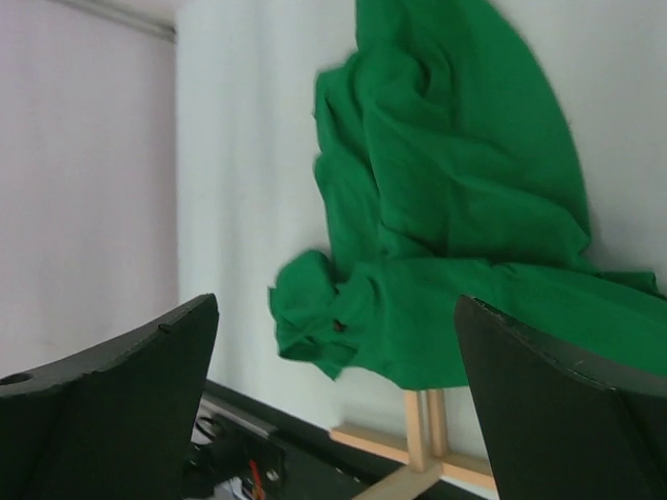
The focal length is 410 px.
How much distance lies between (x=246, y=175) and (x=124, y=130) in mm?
352

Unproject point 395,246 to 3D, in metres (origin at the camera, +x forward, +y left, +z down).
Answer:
(0.352, -0.053, -0.003)

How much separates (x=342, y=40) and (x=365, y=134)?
0.174 meters

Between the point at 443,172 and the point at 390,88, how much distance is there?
0.087 metres

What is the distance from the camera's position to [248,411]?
645 mm

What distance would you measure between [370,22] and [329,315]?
0.287 metres

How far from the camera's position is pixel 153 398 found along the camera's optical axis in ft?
0.323

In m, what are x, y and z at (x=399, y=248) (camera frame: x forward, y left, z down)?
(0.350, -0.056, -0.001)

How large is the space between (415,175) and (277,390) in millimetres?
376

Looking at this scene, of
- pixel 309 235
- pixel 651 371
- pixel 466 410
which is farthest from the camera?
pixel 309 235

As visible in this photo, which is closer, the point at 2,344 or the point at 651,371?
the point at 651,371

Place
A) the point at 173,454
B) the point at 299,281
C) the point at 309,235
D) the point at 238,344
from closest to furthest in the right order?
the point at 173,454, the point at 299,281, the point at 309,235, the point at 238,344

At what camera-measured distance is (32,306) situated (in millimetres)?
706

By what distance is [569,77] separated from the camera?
0.306 m

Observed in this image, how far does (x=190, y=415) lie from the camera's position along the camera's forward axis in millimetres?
122

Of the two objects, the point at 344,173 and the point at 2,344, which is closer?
the point at 344,173

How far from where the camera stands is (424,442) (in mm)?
354

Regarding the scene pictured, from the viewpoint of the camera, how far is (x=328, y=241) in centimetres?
50.1

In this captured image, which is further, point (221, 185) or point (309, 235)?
point (221, 185)

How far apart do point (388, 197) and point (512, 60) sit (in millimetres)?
148

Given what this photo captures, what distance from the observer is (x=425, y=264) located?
0.329 m

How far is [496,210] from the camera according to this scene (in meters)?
0.320

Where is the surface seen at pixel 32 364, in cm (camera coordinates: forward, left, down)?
(70.4, 51.7, 19.7)
